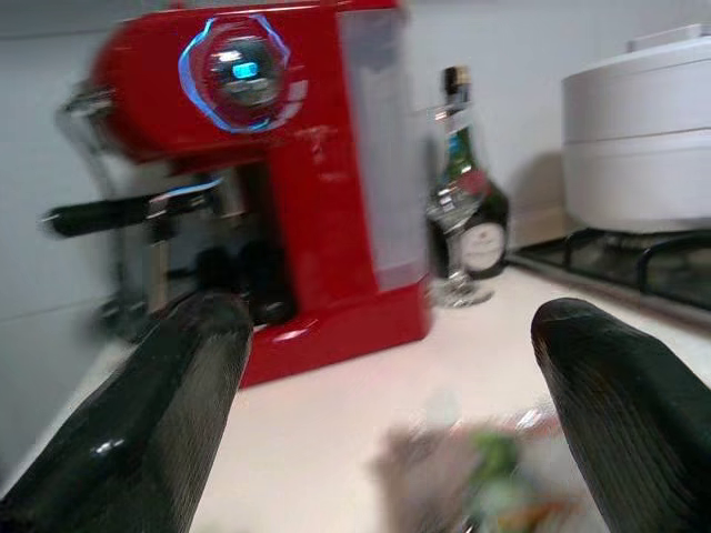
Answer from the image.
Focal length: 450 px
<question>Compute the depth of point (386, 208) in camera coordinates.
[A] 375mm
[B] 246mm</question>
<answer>[A]</answer>
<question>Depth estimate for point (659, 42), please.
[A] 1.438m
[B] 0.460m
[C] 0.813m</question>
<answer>[B]</answer>
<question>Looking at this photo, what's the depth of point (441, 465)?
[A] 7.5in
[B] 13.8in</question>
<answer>[A]</answer>
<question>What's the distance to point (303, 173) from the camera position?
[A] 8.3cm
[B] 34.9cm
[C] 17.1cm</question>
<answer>[B]</answer>
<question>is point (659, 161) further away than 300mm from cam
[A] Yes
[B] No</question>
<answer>[A]</answer>
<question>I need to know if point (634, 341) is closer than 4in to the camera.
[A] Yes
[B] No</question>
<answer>[A]</answer>
